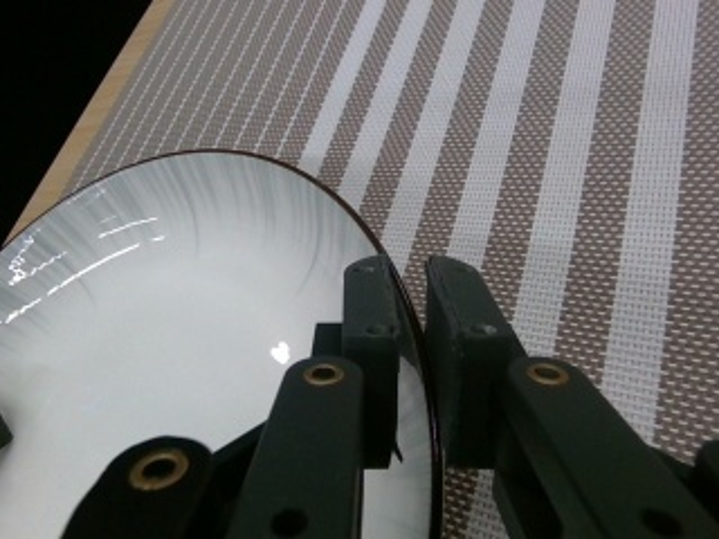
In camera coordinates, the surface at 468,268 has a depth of 0.09 m.
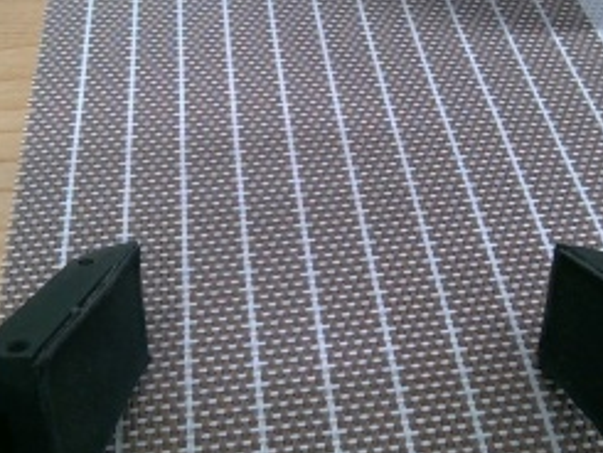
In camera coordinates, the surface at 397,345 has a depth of 0.10 m.
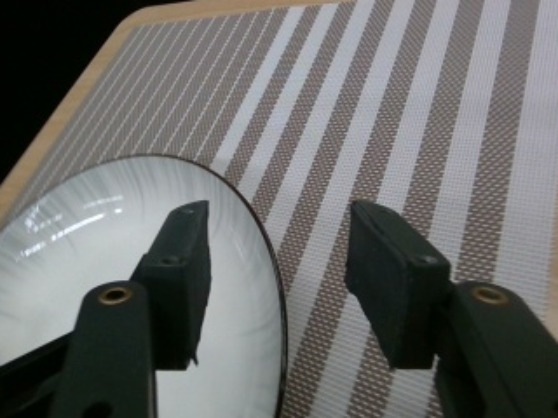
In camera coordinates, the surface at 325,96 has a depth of 0.20 m.
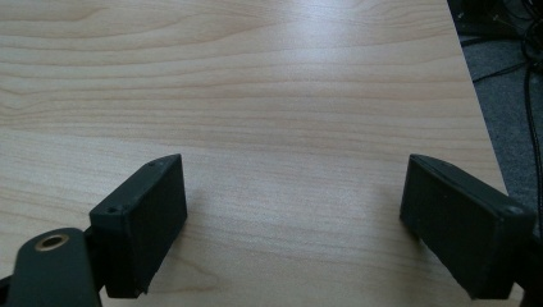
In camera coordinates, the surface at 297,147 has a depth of 0.12 m.
